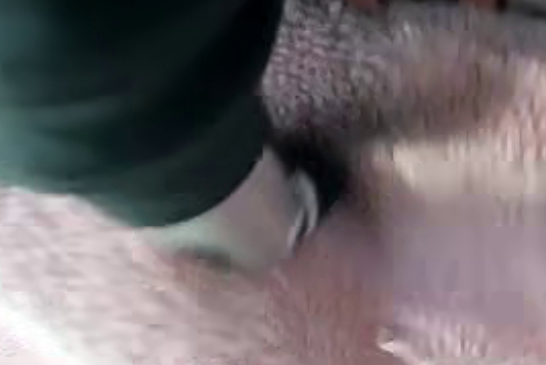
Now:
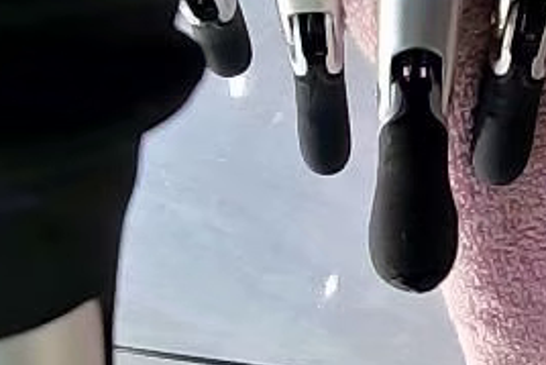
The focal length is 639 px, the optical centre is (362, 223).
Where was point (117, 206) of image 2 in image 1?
on the gripper
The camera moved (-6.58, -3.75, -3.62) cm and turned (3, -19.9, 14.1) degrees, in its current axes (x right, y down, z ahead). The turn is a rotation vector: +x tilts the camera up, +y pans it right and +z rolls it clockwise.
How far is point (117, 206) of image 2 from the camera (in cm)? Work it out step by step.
In image 1: it moves with the camera, so can't triangulate
Depth ≈ 7.1 cm
